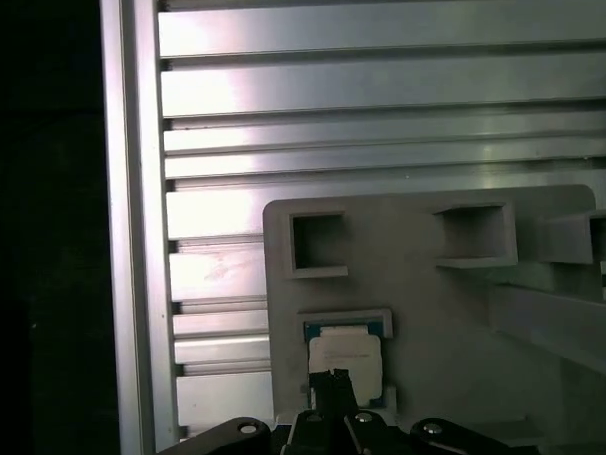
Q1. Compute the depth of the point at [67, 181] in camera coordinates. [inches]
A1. It's about 42.4 in away.

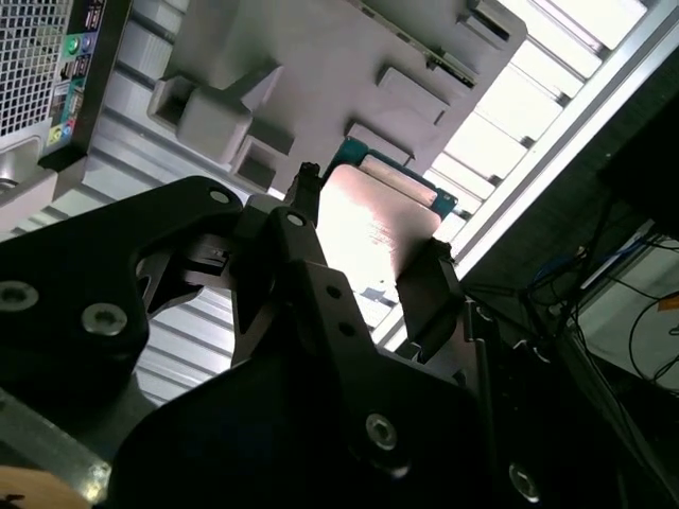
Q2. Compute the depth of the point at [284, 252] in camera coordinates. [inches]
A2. It's about 3.7 in away.

